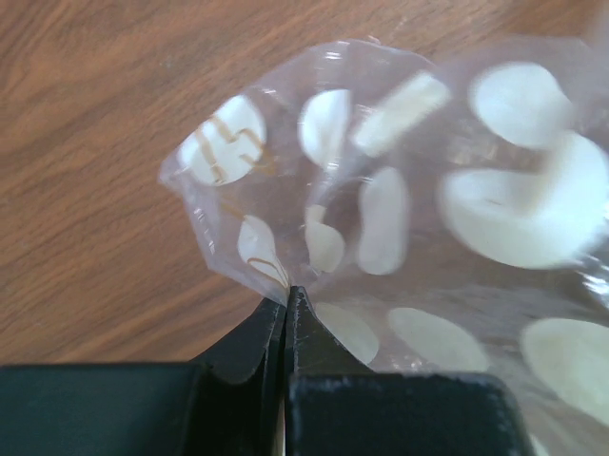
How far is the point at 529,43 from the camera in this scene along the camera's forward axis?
154mm

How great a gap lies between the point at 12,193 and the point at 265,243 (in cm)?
14.0

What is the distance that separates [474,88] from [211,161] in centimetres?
12.4

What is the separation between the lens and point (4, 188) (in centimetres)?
19.6

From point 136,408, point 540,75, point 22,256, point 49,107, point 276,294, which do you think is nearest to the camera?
point 136,408

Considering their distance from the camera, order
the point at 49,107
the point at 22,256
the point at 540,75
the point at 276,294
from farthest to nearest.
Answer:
the point at 22,256 > the point at 49,107 > the point at 540,75 > the point at 276,294

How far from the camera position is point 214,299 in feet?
0.660

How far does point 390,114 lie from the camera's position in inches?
6.54

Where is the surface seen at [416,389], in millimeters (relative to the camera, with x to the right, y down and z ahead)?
(9, 14, 33)

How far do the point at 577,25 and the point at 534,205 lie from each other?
75mm

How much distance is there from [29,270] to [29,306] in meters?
0.023

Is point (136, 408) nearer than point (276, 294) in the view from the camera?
Yes

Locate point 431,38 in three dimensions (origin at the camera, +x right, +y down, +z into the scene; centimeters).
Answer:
(5.2, -8.2, 15.7)

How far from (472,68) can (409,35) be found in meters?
0.031

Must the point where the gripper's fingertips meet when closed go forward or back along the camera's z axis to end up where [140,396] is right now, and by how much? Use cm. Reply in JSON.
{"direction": "back", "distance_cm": 11.6}

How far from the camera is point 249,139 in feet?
0.571

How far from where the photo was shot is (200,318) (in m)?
0.205

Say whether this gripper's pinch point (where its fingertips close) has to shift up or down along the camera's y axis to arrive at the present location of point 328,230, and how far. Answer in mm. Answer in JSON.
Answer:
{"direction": "up", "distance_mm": 25}

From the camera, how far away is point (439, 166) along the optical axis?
165 millimetres

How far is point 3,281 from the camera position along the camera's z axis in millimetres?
212

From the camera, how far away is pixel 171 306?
205 mm

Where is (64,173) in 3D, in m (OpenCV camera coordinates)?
(-0.128, -0.030, 0.190)

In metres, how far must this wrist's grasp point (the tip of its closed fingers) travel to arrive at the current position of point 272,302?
0.028

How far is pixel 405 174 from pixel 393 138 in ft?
0.056

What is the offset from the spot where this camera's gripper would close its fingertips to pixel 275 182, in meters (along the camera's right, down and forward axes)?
(-0.009, -0.048, 0.030)

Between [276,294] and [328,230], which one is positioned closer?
[276,294]
